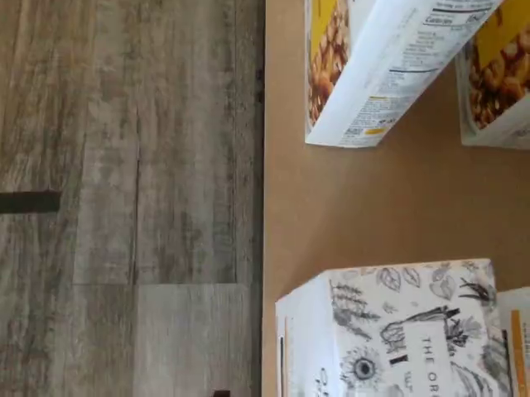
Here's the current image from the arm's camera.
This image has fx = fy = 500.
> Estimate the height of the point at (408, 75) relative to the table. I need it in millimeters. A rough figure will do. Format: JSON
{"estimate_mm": 117}
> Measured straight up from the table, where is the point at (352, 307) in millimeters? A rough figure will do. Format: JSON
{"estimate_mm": 182}
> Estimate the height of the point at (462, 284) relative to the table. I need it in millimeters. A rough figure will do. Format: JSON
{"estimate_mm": 184}
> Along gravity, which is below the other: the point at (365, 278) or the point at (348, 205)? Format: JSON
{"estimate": "point at (348, 205)"}
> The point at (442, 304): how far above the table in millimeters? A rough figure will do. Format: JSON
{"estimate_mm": 184}
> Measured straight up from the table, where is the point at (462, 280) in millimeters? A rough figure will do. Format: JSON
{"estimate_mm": 184}
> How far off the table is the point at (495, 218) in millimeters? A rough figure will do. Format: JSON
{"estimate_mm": 0}
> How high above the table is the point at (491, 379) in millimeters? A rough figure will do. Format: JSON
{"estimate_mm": 187}
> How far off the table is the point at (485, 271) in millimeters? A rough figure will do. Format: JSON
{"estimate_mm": 182}
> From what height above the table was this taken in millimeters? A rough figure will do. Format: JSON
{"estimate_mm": 362}
